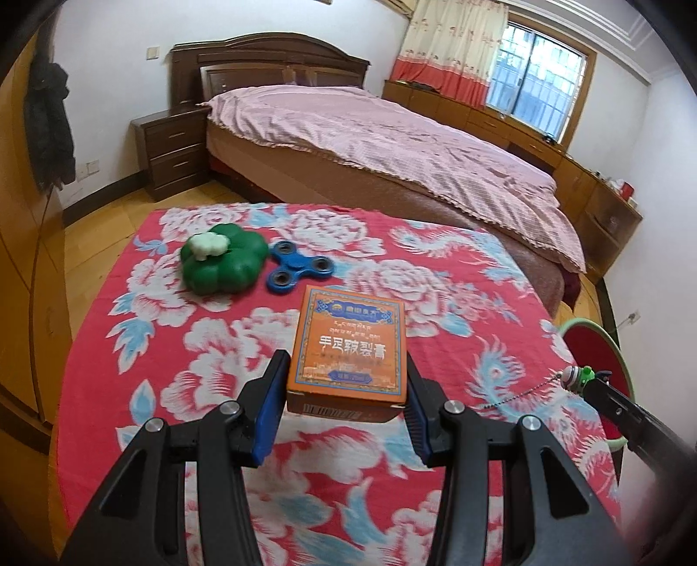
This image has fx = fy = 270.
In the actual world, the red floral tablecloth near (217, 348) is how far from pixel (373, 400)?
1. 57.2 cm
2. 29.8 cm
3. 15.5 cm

3

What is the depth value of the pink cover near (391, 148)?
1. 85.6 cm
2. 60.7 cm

1

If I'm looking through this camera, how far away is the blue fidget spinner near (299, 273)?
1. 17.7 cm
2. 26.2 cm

2

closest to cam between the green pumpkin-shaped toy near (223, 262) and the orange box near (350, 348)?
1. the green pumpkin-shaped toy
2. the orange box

2

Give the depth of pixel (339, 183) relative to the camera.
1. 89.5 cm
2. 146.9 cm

1

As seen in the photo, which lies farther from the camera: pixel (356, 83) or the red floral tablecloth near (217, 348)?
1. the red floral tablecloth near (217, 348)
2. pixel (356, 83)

2

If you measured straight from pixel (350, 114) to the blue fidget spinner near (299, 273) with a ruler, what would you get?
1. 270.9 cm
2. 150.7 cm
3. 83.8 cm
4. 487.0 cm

2

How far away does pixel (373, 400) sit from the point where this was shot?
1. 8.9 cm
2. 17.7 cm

1

